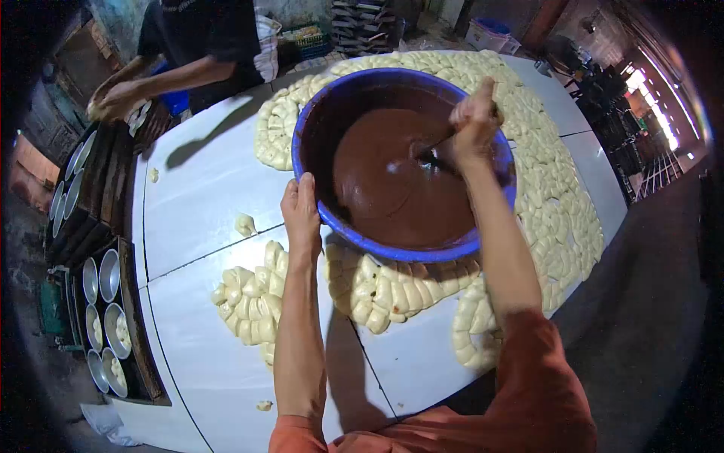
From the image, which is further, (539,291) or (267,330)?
(267,330)

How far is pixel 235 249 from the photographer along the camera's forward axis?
0.452 meters

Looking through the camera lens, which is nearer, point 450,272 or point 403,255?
point 403,255

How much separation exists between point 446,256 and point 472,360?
0.283 metres

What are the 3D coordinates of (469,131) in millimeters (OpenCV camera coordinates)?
(138, -125, 259)

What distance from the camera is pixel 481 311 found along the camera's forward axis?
43.1 centimetres

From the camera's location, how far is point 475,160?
0.897 ft

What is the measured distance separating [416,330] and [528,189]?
48.5 centimetres

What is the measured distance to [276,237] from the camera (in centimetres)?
46.7

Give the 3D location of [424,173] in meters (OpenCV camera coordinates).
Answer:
(0.134, -0.118, 0.479)

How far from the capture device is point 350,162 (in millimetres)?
468

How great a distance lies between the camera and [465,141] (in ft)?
0.883

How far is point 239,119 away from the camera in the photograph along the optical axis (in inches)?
21.28

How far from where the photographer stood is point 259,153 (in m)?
0.507

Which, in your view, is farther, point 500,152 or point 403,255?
point 500,152

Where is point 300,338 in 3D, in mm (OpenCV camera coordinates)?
(-83, 148, 278)

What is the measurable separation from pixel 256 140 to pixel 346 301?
447mm

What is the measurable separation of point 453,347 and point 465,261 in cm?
18.5

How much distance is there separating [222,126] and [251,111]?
0.099 m

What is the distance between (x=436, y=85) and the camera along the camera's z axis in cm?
45.1

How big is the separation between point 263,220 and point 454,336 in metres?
0.481
